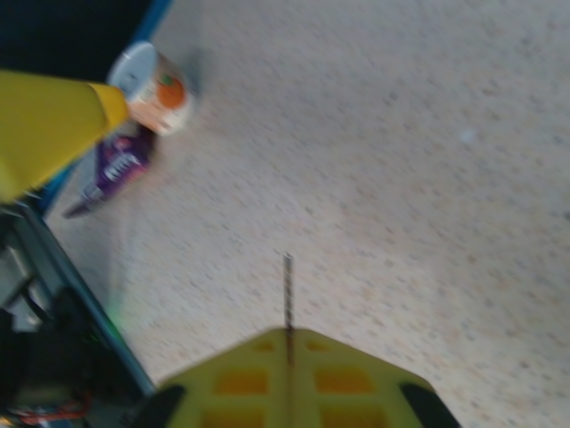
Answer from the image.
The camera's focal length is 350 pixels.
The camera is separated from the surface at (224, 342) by 10.6 inches.
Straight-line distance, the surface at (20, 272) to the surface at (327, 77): 19.1 inches.
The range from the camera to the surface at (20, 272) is 18.9 inches.
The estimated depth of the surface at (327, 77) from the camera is 11.7 inches.
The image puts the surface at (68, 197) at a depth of 18.8 inches.
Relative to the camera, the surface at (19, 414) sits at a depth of 11.0 inches.
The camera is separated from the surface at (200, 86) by 15.3 inches.
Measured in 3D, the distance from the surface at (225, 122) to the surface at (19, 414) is 12.0 inches.
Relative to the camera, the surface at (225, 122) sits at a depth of 13.7 inches.
